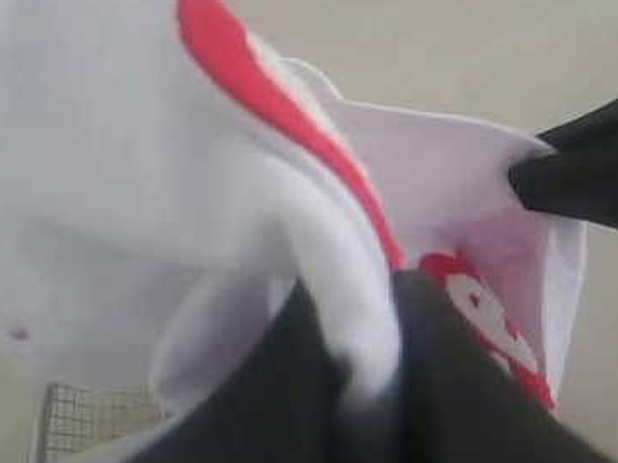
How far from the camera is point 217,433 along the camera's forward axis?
0.262ft

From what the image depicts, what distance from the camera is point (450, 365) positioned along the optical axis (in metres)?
0.094

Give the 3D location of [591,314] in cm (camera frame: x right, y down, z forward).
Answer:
(15.2, 4.4, 45.1)

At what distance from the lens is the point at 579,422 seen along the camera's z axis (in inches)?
16.79

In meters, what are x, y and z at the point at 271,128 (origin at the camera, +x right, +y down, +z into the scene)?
(-0.006, -0.016, 0.126)

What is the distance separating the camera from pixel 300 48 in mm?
529

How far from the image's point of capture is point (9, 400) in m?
0.445

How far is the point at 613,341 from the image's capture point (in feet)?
1.457

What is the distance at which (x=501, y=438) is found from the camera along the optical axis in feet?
0.256

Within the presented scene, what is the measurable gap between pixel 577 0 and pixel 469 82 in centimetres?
10.3

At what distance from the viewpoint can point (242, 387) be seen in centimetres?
9.0

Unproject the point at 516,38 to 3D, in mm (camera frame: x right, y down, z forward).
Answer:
(134, -125, 527)

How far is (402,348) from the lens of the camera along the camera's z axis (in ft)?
0.351
